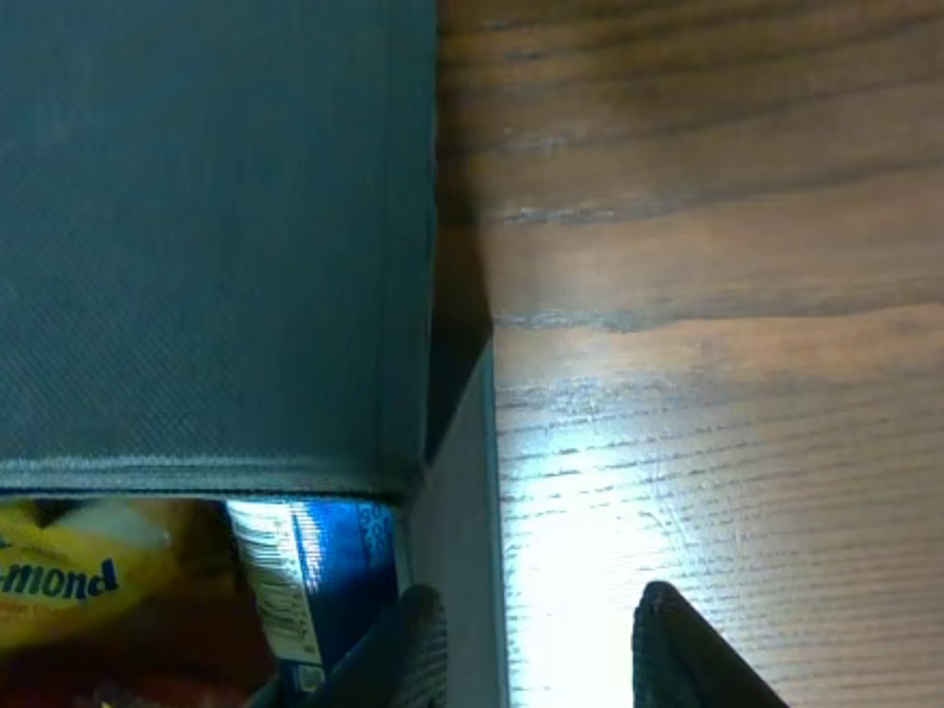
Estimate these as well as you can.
Operator: Which way should I jog the tool to line it up with the larger yellow packet @ [16, 584], left or right?
Robot: left
Operator: how far do I still have to push forward to be even with the larger yellow packet @ [16, 584]
In centimeters, please. Just the number.
Robot: 4.0
